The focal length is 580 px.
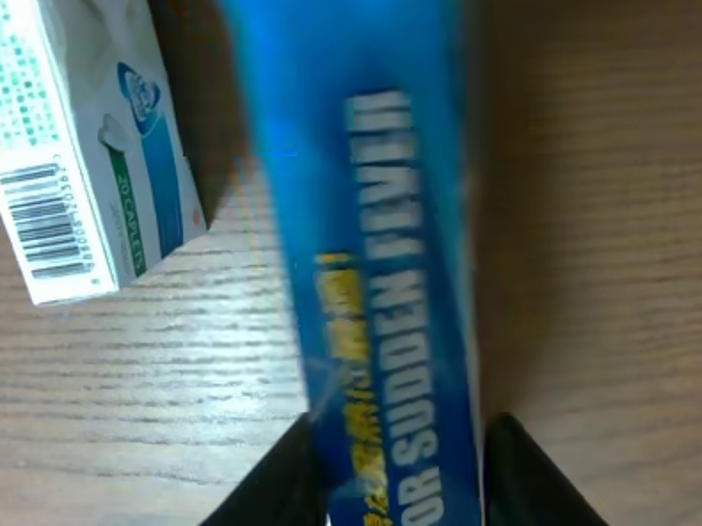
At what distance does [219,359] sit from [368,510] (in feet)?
0.416

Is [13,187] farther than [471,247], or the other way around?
[471,247]

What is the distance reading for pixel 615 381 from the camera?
177 millimetres

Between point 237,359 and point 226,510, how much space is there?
0.135 m

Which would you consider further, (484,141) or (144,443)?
(144,443)

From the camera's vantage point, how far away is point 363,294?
0.074m

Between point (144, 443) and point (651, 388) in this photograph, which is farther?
point (144, 443)

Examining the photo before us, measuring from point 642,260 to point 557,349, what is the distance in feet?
0.124

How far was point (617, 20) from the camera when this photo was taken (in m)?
0.146

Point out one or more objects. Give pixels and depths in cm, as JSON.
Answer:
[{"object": "white box", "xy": [57, 107], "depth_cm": 12.6}]

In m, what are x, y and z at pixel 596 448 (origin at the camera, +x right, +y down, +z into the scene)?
(0.082, 0.062, 0.186)

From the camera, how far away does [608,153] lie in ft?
0.513

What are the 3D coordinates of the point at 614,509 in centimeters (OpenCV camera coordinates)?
(9.0, 8.4, 19.1)

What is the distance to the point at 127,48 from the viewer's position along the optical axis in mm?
145

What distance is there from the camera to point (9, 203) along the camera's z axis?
13.5 centimetres

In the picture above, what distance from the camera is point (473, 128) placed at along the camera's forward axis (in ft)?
0.528

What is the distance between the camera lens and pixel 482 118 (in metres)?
0.159
